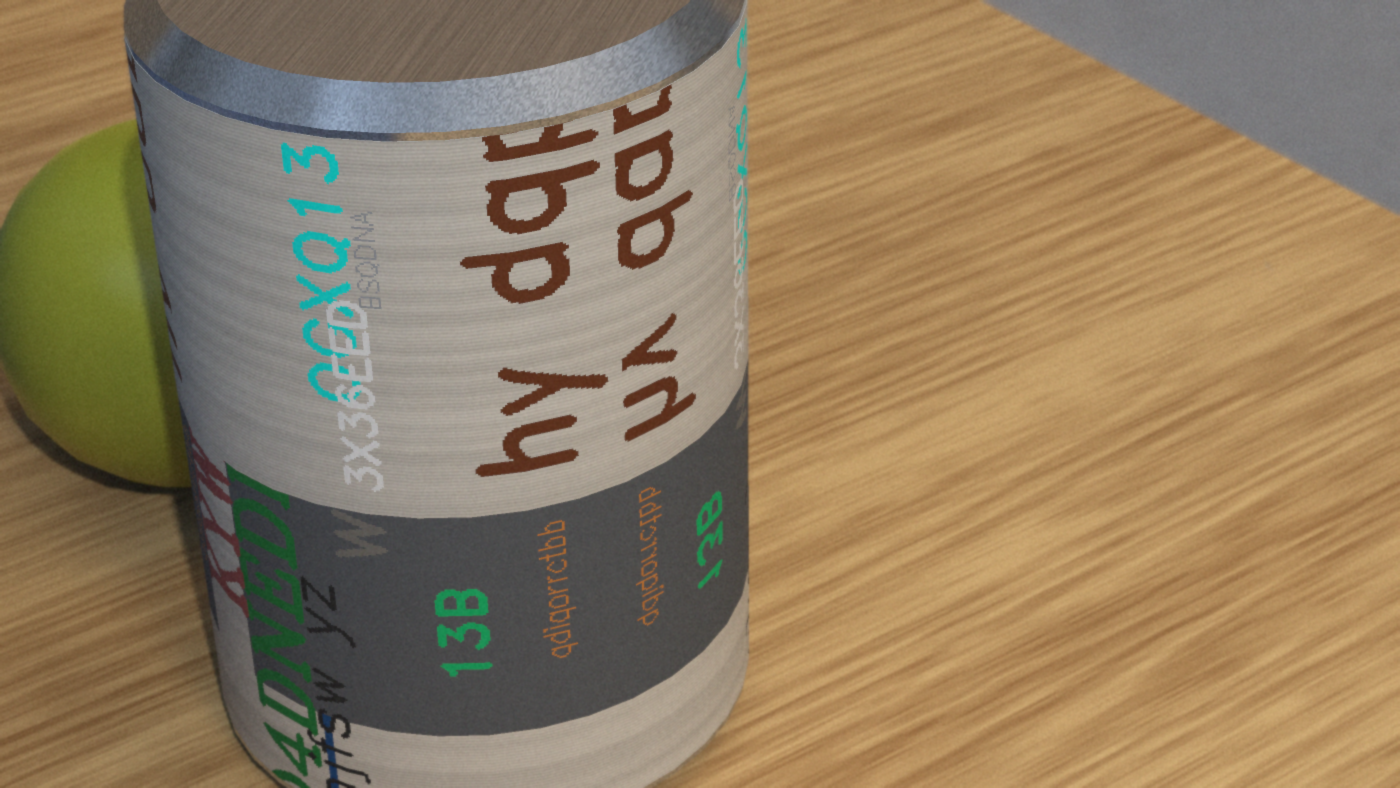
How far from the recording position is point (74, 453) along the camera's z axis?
0.387m

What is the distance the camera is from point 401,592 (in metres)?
0.307

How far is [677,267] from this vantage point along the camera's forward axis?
0.297 meters

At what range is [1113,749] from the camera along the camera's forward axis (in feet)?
1.139

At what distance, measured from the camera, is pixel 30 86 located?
1.707 ft

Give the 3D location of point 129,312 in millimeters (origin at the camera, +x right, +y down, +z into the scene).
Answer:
(-82, -12, 367)

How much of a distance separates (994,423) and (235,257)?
0.529 feet

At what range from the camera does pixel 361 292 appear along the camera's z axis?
0.932ft

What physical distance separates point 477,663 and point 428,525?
22mm

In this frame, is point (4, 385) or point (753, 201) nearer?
point (4, 385)

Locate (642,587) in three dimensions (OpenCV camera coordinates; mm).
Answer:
(-7, 24, 317)

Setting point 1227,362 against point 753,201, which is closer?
point 1227,362

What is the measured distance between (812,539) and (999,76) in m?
0.163

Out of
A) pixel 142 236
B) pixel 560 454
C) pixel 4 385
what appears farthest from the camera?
pixel 4 385

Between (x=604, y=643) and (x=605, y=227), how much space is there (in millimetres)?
59

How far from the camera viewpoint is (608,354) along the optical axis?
0.295 m

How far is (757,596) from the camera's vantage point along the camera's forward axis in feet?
1.234

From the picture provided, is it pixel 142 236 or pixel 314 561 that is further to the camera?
pixel 142 236

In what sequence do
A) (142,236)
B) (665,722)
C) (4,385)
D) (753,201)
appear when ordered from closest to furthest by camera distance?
(665,722)
(142,236)
(4,385)
(753,201)

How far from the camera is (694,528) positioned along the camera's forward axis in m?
0.320

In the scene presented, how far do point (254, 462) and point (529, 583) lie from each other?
0.036 metres

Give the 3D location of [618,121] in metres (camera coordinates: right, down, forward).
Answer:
(-0.009, -0.030, 0.280)

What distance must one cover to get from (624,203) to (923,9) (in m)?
0.273
